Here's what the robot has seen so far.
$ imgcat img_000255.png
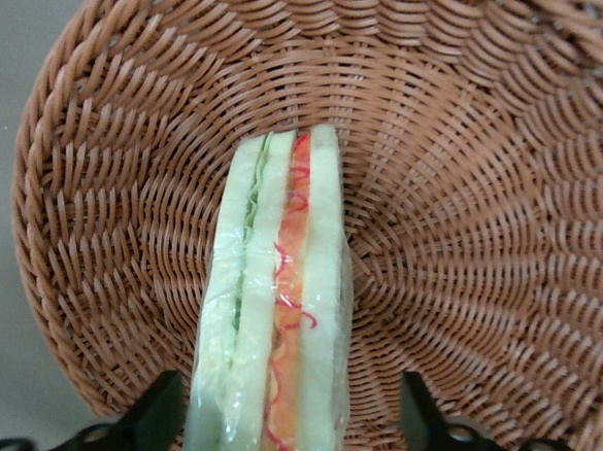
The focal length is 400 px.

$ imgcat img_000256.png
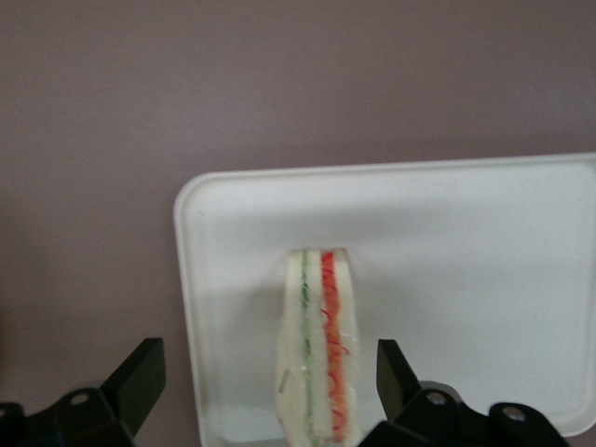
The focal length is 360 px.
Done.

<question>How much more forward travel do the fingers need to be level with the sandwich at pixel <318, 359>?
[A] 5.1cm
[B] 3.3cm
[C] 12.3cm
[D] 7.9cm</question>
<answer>D</answer>
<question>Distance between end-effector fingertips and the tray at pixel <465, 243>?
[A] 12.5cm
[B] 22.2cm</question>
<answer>B</answer>
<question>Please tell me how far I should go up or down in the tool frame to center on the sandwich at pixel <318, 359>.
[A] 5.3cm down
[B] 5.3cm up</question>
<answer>A</answer>
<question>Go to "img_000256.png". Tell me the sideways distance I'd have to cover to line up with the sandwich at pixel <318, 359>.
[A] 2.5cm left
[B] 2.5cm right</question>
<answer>B</answer>
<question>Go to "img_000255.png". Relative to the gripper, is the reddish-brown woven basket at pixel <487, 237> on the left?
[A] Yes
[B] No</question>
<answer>B</answer>
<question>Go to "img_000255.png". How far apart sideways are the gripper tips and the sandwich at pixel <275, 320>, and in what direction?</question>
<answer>0.5cm left</answer>
